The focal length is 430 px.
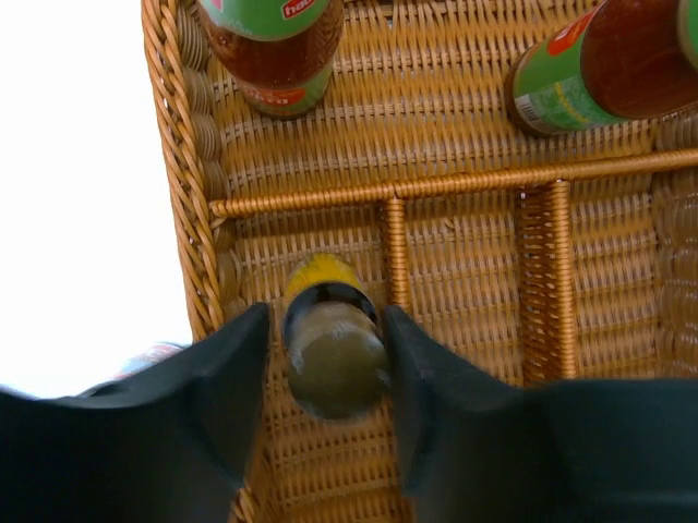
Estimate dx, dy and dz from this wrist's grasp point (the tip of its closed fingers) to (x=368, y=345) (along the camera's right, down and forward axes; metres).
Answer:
(0.012, 0.004, -0.037)

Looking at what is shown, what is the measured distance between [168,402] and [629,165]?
0.232 metres

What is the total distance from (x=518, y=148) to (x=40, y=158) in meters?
0.288

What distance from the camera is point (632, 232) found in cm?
26.8

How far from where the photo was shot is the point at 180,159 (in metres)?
0.199

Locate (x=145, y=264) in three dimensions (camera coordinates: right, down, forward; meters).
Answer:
(-0.121, -0.001, 0.264)

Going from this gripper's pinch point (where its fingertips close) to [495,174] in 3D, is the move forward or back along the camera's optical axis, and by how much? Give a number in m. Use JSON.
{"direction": "forward", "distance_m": 0.057}

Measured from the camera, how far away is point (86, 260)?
0.860ft

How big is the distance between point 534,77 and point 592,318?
0.511ft

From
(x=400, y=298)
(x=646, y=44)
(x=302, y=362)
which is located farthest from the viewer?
(x=400, y=298)

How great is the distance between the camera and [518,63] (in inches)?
9.38

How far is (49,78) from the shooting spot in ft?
0.812

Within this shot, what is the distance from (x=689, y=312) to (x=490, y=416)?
282 millimetres

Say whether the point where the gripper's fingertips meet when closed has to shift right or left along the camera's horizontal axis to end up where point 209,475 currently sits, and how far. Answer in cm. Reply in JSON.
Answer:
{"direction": "left", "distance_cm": 2.3}

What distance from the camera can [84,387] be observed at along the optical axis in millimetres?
273

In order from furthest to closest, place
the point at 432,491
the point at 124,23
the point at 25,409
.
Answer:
the point at 124,23
the point at 432,491
the point at 25,409

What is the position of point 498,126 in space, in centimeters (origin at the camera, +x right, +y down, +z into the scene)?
(9.6, -8.4, 25.7)

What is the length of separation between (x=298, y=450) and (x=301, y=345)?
7.56 inches

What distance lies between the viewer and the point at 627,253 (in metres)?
0.271

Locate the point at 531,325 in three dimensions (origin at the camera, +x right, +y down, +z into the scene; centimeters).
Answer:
(11.6, 3.6, 25.8)

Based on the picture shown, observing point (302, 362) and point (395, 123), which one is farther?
point (395, 123)

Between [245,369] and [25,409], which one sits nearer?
[25,409]

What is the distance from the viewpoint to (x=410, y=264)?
264 millimetres

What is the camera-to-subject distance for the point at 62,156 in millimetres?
253

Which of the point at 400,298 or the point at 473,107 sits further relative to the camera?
the point at 473,107

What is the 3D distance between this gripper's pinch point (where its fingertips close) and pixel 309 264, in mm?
85

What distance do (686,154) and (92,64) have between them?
1.067 ft
